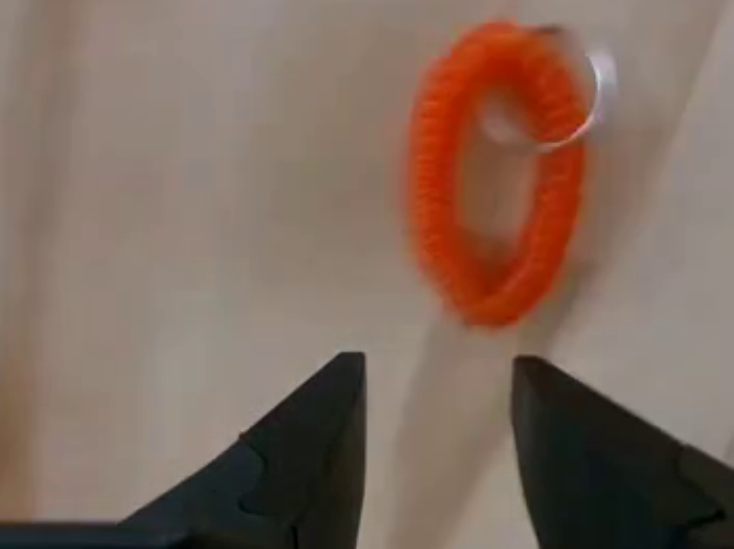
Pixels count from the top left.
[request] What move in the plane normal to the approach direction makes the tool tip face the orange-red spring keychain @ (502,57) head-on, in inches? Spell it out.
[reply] right by zero inches; up by two inches
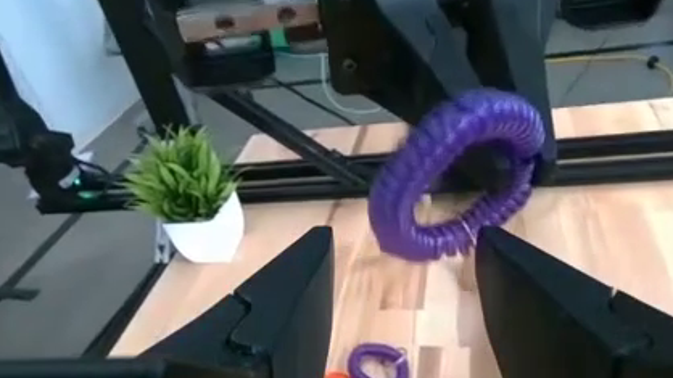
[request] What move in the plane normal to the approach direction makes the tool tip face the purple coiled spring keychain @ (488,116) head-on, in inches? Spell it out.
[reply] right by one inch; up by one inch
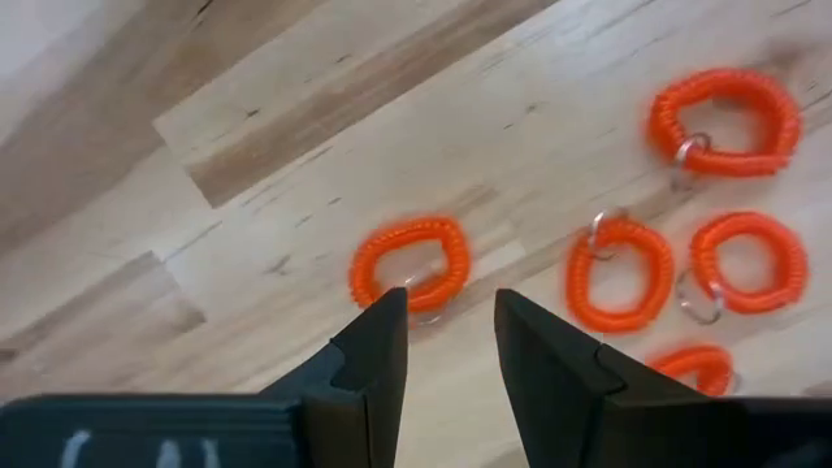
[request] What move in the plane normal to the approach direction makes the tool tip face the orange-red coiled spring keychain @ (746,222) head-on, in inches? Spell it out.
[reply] right by five inches; up by zero inches
